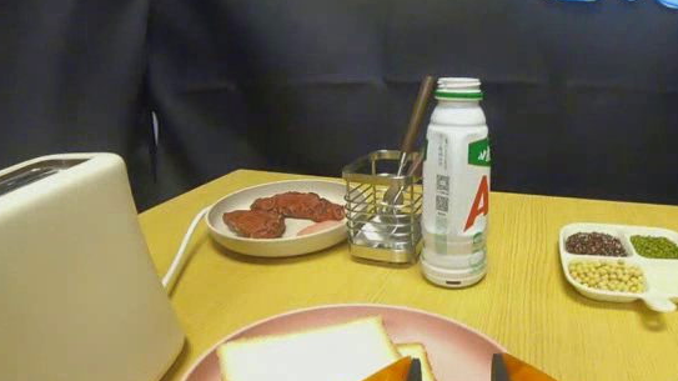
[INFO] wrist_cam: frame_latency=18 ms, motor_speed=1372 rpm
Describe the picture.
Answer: A wooden table with various foods, dishes and kitchen items stands in front of a dark cloth backdrop, with orange gripper tips at the bottom edge.
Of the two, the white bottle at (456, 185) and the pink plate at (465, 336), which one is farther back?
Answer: white bottle
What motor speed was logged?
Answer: The logged motor speed was 1372 rpm.
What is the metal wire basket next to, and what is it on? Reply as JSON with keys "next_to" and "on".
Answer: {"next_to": "white bottle", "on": "wooden table"}
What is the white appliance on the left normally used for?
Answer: It is normally used for toasting bread.
